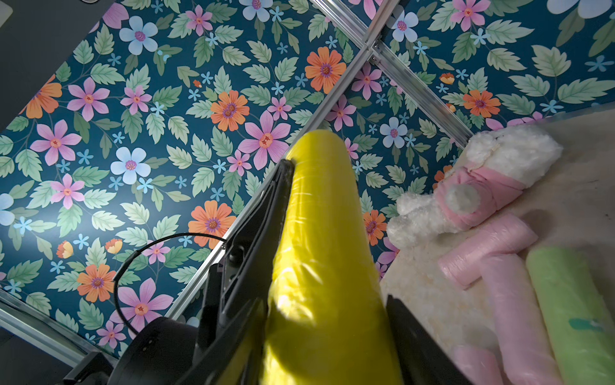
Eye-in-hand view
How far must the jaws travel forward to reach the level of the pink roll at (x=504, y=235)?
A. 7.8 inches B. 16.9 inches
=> A
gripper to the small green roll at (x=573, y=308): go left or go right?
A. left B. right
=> B
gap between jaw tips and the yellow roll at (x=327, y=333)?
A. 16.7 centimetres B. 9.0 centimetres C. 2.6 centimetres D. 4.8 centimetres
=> C
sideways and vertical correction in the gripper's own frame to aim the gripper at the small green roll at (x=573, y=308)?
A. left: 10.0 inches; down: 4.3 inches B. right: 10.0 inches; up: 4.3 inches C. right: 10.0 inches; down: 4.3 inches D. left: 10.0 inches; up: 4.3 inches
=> C
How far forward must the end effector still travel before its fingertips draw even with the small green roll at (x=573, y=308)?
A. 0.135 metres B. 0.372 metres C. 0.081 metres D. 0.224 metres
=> C
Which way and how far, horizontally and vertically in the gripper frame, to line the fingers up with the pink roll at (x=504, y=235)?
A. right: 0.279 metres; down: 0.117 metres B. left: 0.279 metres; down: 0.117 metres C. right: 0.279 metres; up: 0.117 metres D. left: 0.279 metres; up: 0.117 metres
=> A
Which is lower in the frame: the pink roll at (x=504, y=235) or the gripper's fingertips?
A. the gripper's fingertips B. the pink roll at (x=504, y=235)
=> A
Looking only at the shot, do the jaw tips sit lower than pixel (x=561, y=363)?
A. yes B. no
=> B
